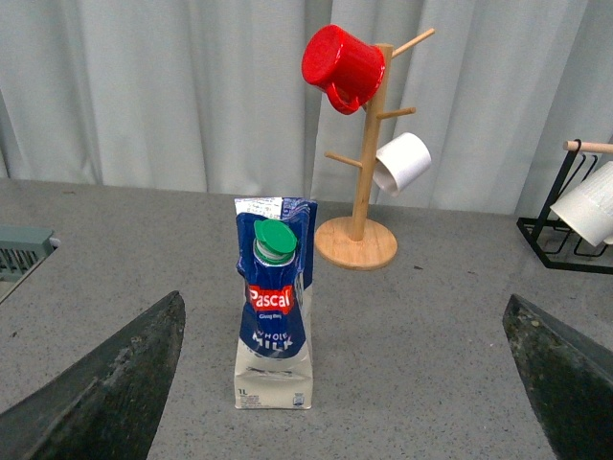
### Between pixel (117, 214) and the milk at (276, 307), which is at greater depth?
Pixel (117, 214)

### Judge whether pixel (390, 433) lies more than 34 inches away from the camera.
No

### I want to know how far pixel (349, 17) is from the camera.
21.6 inches

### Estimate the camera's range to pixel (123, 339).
3.1 inches

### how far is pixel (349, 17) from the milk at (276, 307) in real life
18.4 inches

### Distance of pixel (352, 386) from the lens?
15.6 inches

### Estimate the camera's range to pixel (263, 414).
14.3 inches

